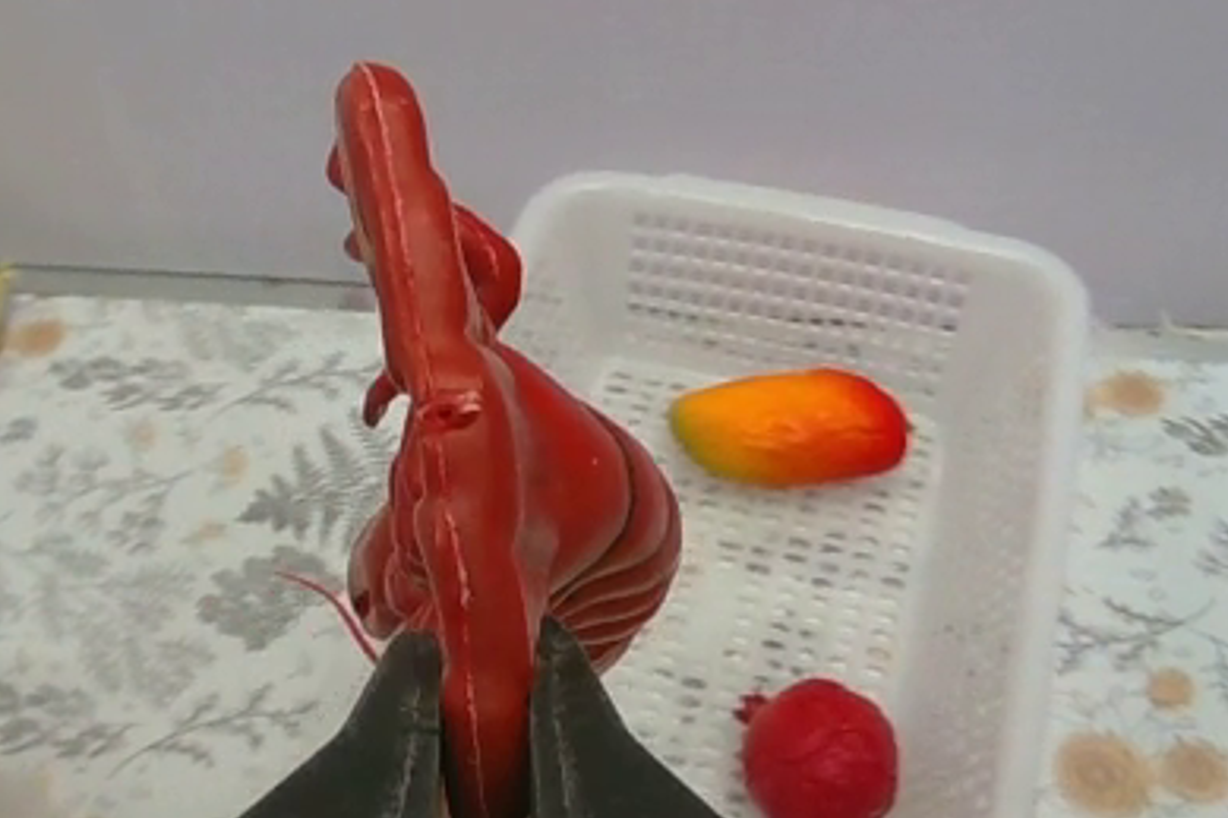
> Starting a slow downward pan at the top of the picture, which would a viewer see before the other: the red lobster or the red round fruit @ 822,765?
the red lobster
> To narrow the gap between the red round fruit @ 822,765 and the red lobster by nudging only the red lobster, which side of the red lobster do you touch, left or right, in the camera's view?
left
> Suppose this photo were printed on window glass so it reads correctly from indoors. Seen from outdoors, is the orange-red fruit @ 812,424 to the left or right of the red lobster?
left
> Hit the orange-red fruit @ 812,424 sideways toward the nearest side edge of the frame. Which way is that, right or left?
right
> Which of the red round fruit @ 822,765 or the red lobster could the wrist camera touch with a longer straight move?
the red round fruit
> Sweeping your gaze up the frame from its lower edge, which would you notice first, the red lobster or the red round fruit @ 822,765?
the red round fruit
